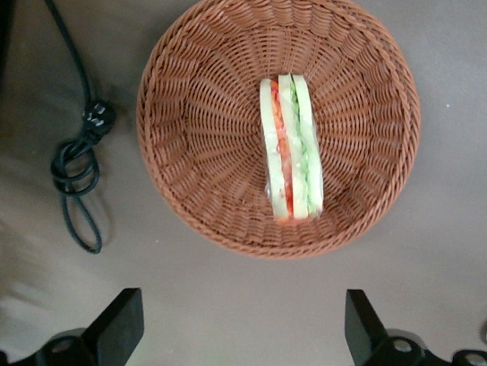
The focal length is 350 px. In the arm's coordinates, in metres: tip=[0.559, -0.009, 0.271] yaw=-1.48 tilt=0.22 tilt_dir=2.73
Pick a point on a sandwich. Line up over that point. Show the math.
Sandwich: at (291, 147)
Going straight down, the gripper lands at: (278, 174)
Offset right in the picture ≈ 0.011 m
Offset up in the picture ≈ 0.021 m
Picture right, in the arm's axes = (cos(yaw), sin(yaw)) = (cos(-1.48), sin(-1.48)) = (0.091, -0.996)
Picture up, in the arm's axes = (-sin(yaw), cos(yaw)) = (0.996, 0.091)
Move = offset right × picture right + offset up × picture up = 0.011 × (0.091, -0.996) + 0.021 × (0.996, 0.091) = (0.022, -0.009) m
New position = tip + move = (0.559, -0.009) + (0.022, -0.009) = (0.581, -0.018) m
Distance to move = √(0.022² + (-0.009)²) = 0.024 m
Already lined up (within 0.02 m)? 0.024 ≥ 0.02, so no
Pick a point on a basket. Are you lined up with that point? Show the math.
Basket: at (176, 96)
Going straight down, the gripper lands at: (278, 174)
Offset right in the picture ≈ -0.121 m
Offset up in the picture ≈ 0.060 m
Picture right, in the arm's axes = (cos(yaw), sin(yaw)) = (cos(-1.48), sin(-1.48)) = (0.091, -0.996)
Picture up, in the arm's axes = (-sin(yaw), cos(yaw)) = (0.996, 0.091)
Move = offset right × picture right + offset up × picture up = -0.121 × (0.091, -0.996) + 0.060 × (0.996, 0.091) = (0.049, 0.126) m
New position = tip + move = (0.559, -0.009) + (0.049, 0.126) = (0.608, 0.117) m
Distance to move = √(0.049² + 0.126²) = 0.135 m
Lined up (within 0.02 m)? 0.135 ≥ 0.02, so no
